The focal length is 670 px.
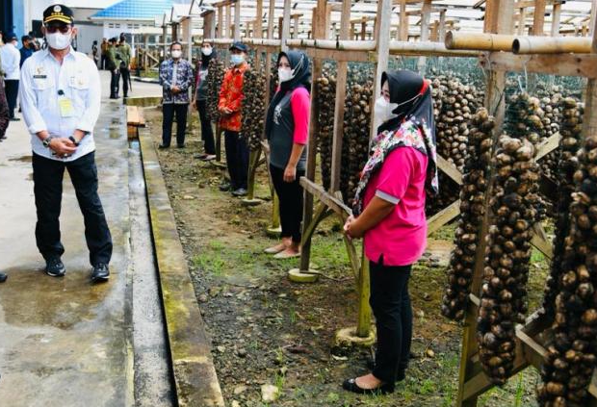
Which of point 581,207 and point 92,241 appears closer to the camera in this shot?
point 581,207

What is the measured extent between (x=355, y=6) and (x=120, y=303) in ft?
40.0

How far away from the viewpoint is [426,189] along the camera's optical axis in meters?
3.93

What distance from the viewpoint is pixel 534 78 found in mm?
2974

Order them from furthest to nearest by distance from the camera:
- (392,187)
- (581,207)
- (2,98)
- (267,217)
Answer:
(267,217) → (2,98) → (392,187) → (581,207)

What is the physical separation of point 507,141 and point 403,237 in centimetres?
120

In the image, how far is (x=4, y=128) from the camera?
5.03m

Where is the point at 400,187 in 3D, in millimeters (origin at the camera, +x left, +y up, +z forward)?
(-538, 87, 3604)

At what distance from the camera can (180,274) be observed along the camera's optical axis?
5732mm

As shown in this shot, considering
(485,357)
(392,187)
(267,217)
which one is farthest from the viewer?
(267,217)

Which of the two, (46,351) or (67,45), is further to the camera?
(67,45)

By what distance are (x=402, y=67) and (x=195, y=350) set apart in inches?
113

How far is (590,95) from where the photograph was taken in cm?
236

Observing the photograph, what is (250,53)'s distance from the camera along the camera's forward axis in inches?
444

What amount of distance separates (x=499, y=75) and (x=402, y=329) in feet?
5.63

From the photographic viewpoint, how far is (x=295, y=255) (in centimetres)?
653

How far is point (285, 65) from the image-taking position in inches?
237

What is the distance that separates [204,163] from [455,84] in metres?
6.51

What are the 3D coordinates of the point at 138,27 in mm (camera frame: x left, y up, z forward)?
(8714, 9582, 36084)

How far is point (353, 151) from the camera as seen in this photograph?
4990mm

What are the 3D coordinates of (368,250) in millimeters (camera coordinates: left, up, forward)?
(-396, -268, 3856)

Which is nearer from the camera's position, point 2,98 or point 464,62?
point 2,98

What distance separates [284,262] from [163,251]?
3.79 ft
